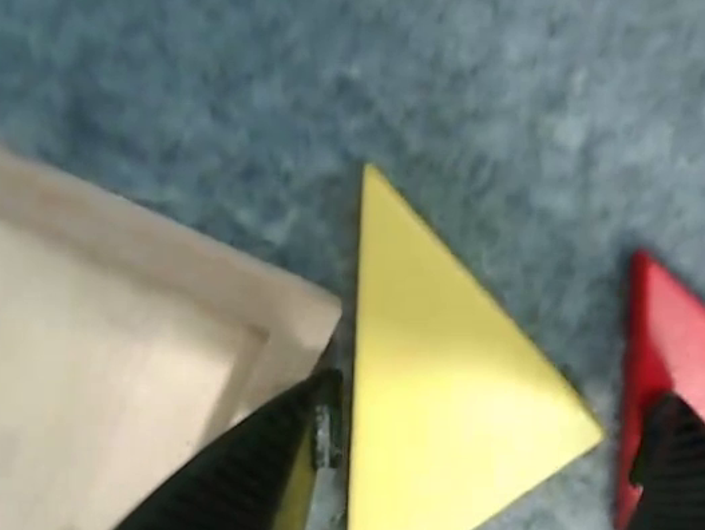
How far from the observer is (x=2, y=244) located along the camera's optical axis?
0.382ft

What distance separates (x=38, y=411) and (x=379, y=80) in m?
0.10

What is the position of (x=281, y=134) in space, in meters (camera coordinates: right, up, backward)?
(-0.012, 0.023, -0.108)

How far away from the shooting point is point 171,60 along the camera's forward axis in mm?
105

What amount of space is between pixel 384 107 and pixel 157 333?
0.204 feet

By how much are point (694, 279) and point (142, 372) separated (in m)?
0.11

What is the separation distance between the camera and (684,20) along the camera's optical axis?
98mm

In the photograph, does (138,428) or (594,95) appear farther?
(138,428)

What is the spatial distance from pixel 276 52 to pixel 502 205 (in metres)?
0.05

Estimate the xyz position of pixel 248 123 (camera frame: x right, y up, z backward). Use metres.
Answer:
(-0.018, 0.025, -0.108)

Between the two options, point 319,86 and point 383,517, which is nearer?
point 319,86

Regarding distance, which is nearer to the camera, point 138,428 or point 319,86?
point 319,86

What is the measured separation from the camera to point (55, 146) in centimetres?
11.1

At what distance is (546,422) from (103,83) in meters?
0.10

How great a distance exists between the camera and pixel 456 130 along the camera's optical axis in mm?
106

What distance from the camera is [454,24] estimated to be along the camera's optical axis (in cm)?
10.0

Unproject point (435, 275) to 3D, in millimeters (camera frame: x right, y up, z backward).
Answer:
(15, -2, -106)

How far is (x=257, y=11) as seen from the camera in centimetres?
10.2

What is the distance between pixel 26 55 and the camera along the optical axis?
4.18 inches

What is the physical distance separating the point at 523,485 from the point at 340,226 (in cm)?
6.4

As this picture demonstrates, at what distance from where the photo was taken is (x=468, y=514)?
0.12 m
